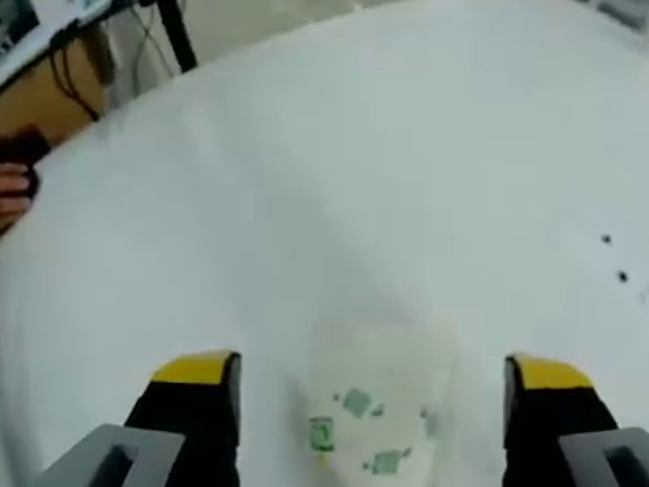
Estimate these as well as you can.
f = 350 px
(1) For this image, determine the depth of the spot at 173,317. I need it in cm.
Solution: Estimated at 22.4 centimeters.
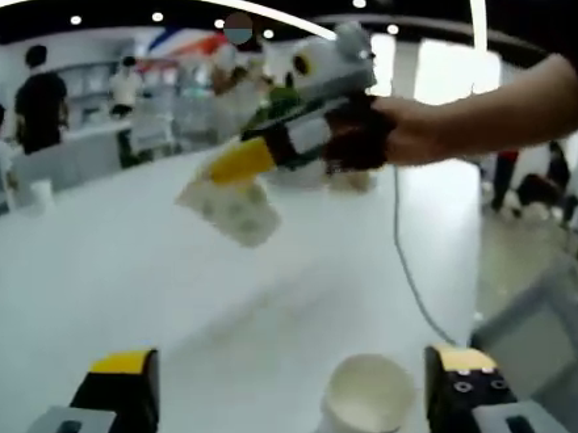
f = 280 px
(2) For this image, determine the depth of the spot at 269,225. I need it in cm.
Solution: Estimated at 24.5 centimeters.
